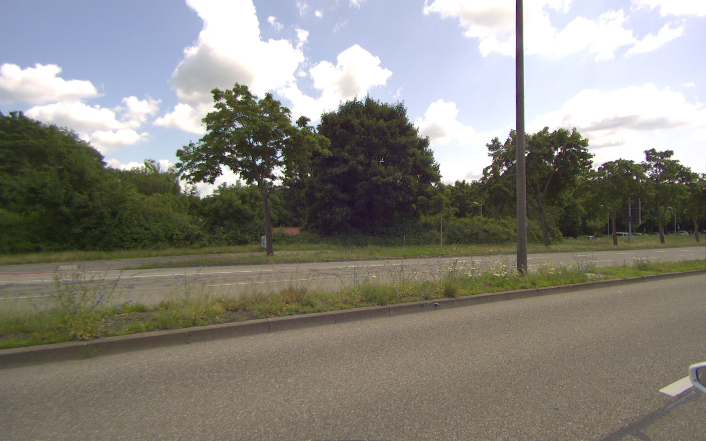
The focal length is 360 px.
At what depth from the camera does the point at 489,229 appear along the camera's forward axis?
3680 cm

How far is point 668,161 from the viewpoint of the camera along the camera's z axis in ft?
140

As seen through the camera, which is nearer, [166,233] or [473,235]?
[166,233]

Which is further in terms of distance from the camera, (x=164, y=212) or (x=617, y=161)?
(x=617, y=161)

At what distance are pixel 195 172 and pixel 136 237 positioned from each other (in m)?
6.92

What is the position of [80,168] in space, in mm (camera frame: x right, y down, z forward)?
(-16584, -3180, 21809)

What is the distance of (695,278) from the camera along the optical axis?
35.6 feet

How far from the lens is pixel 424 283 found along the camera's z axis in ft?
24.6

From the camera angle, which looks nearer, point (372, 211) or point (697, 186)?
point (372, 211)

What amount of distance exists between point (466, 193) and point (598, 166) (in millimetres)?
17730

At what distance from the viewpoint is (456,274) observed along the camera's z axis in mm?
8020

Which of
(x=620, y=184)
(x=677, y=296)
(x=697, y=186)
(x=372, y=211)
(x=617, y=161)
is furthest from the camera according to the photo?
(x=697, y=186)

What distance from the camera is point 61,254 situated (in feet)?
63.2

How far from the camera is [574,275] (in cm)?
911

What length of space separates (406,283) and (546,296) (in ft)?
10.2

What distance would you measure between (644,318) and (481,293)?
8.44 ft

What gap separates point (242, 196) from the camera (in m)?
26.5

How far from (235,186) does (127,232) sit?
7470mm

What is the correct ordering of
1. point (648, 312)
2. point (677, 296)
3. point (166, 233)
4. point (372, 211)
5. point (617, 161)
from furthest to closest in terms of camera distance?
point (617, 161)
point (372, 211)
point (166, 233)
point (677, 296)
point (648, 312)

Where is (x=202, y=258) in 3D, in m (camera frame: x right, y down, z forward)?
(-7.45, 1.66, 17.60)

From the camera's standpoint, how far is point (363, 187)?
91.3 ft

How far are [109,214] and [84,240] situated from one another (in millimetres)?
1943

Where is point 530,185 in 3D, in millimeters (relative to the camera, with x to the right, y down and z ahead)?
(16439, -3376, 33990)
